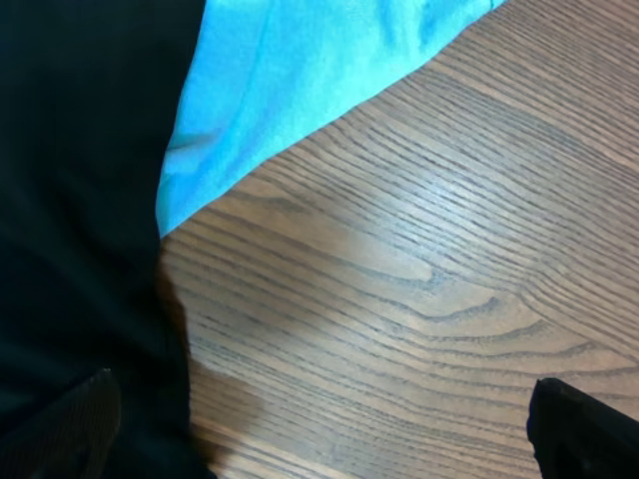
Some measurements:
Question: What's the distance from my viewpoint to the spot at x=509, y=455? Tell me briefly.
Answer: 9.4 inches, roughly.

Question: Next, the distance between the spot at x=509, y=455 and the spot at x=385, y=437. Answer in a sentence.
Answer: The distance is about 2.8 inches.

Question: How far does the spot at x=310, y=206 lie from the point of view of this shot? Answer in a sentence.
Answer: I'd estimate 8.4 inches.

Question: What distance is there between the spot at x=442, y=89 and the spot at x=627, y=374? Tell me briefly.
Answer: Looks like 7.4 inches.

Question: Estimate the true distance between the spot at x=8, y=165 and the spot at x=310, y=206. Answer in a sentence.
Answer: I get 5.2 inches.

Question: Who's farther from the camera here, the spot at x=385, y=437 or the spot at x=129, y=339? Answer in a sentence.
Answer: The spot at x=385, y=437 is further away.

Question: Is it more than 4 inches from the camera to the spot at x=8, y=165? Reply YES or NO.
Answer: YES

